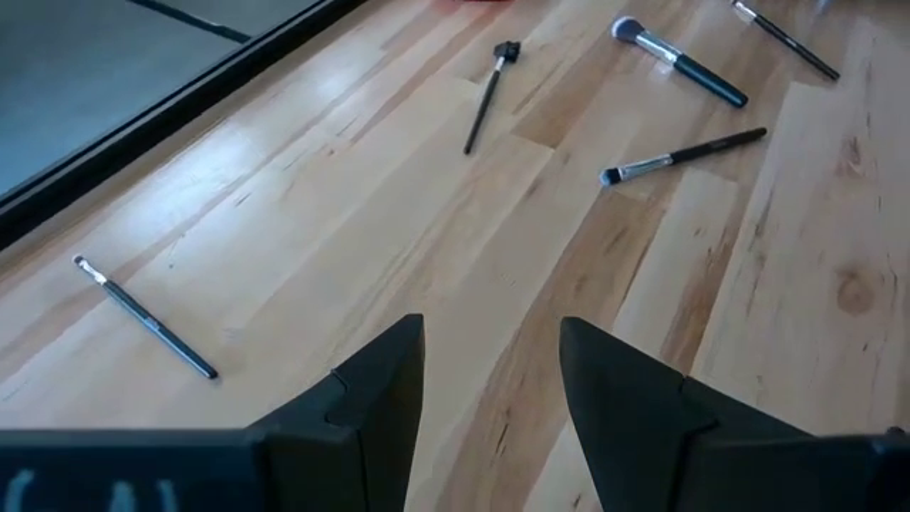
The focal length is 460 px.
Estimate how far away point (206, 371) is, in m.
0.243
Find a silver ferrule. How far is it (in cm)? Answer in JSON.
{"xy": [649, 41], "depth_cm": 40.7}
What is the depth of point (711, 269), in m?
0.272
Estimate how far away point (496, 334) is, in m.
0.253
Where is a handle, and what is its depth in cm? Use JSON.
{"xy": [690, 68], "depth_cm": 38.0}
